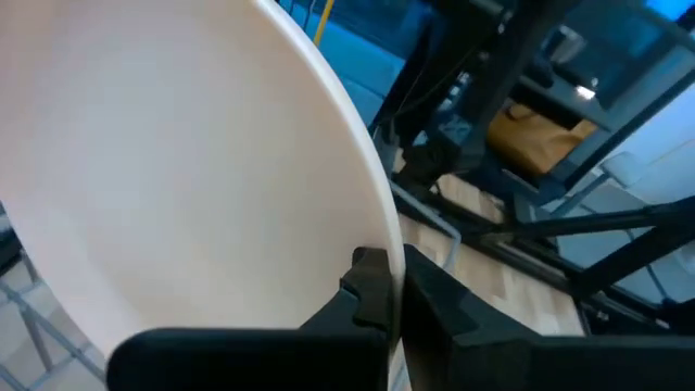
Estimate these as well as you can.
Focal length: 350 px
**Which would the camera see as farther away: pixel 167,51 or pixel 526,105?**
pixel 526,105

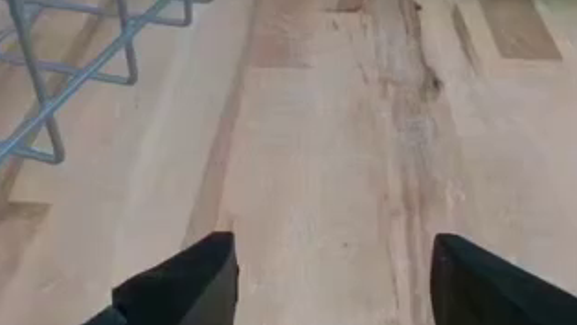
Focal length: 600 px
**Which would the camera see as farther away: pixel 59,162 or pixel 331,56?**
pixel 331,56

